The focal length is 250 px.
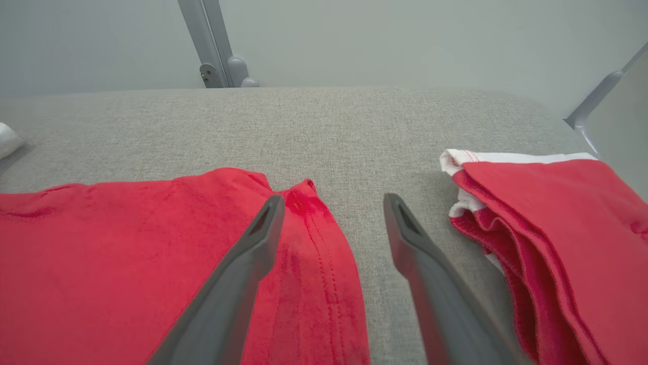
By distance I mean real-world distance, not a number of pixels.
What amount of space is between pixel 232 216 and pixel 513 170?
0.609ft

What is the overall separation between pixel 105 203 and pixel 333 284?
0.158m

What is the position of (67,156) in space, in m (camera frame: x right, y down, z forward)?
(-0.205, -0.019, 0.193)

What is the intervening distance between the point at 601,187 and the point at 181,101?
357 millimetres

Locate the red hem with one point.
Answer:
[304,263]

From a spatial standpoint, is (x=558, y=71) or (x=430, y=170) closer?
(x=430, y=170)

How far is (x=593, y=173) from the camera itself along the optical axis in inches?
6.85

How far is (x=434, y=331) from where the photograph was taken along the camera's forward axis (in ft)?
0.197

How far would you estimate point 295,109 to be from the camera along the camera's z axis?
0.823ft

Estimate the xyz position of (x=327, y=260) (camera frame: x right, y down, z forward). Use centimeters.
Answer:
(0.3, 4.2, 13.0)

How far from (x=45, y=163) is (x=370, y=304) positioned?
26.5 cm

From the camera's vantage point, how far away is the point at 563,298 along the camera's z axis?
0.101 m

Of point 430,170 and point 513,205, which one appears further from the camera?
point 430,170

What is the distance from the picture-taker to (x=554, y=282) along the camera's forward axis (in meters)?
0.108

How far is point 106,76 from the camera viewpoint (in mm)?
555

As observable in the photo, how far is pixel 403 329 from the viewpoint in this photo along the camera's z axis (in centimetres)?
13.5

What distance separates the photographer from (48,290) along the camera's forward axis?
0.428ft

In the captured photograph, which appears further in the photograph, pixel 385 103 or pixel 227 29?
pixel 227 29
